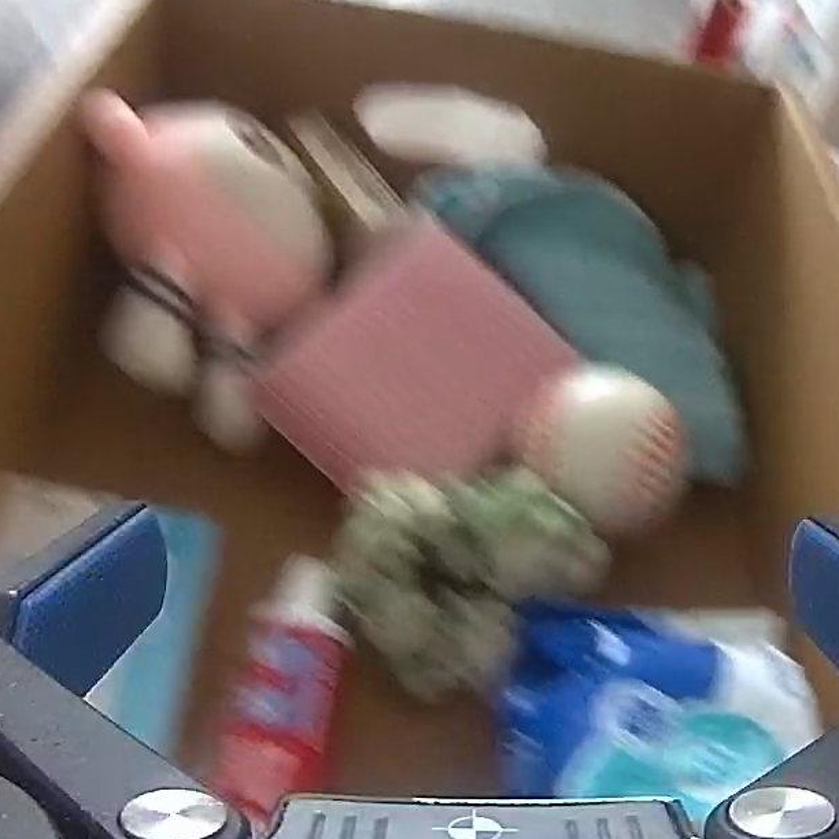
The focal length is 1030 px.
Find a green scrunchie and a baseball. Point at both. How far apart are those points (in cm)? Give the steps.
Green scrunchie: pixel (461, 551), depth ≈ 29.8 cm
Baseball: pixel (620, 444), depth ≈ 33.3 cm
Offset in the image plane ≈ 5.8 cm
Depth offset = 33.3 - 29.8 = 3.5 cm
Distance = sqrt(offset in the image plane^2 + depth offset^2) = sqrt(5.8^2 + 3.5^2) = 6.8 cm
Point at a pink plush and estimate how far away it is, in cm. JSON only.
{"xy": [215, 225], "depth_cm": 35.3}
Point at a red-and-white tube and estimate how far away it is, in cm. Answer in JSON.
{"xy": [278, 675], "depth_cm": 27.3}
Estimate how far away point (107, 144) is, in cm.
34.3
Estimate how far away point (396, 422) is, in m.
0.34
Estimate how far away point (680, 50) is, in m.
1.76
